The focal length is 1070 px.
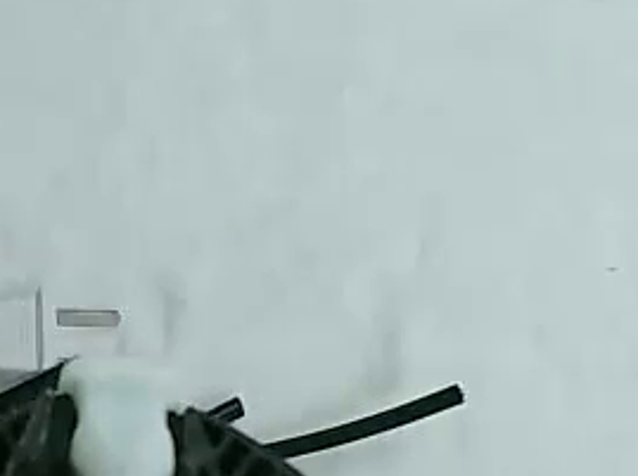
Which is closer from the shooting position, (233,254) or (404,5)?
(233,254)

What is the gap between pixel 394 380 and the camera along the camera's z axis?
0.251 meters

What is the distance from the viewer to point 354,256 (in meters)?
0.263

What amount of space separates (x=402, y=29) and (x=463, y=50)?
17mm

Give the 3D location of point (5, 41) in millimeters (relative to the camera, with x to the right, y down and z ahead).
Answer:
(-82, -52, 277)

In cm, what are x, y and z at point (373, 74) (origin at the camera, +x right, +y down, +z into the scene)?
(1.4, -4.2, 28.4)

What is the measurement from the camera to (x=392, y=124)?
279mm

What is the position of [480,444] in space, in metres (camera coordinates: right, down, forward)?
(0.036, 0.047, 0.247)

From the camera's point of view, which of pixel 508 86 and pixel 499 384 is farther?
pixel 508 86

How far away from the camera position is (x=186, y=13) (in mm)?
286

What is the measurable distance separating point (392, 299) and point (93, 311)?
0.234ft

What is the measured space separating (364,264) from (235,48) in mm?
68

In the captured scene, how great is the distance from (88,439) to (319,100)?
0.168 meters

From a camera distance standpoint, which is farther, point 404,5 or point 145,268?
point 404,5

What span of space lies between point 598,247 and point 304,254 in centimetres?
7.1

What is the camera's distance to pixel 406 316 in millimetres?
258

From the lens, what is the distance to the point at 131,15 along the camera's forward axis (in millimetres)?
284

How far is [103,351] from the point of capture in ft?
0.798

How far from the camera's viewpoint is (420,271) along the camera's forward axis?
0.863 ft

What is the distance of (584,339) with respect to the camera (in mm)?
260

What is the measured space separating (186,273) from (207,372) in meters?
0.026
